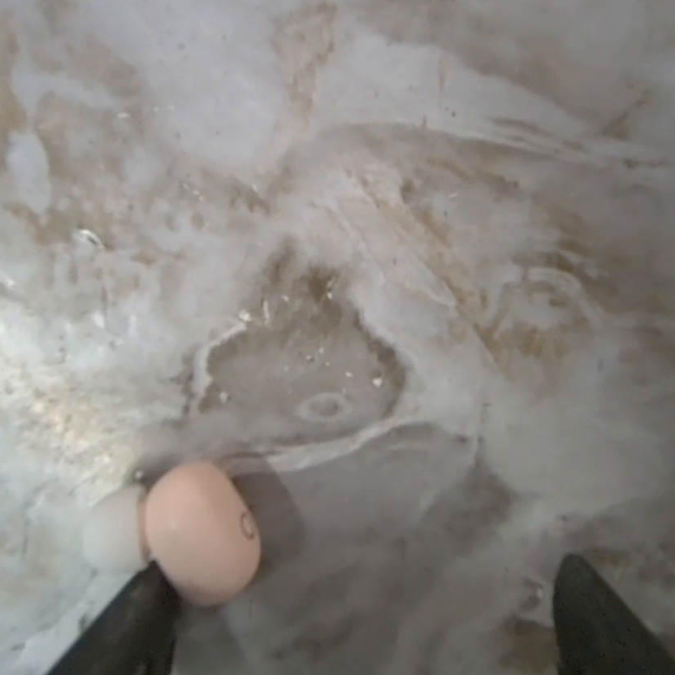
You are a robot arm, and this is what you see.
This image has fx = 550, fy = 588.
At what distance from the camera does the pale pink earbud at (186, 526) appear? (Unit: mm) I'd estimate 89 millimetres.
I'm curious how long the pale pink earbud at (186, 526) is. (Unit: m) Somewhere around 0.028 metres.
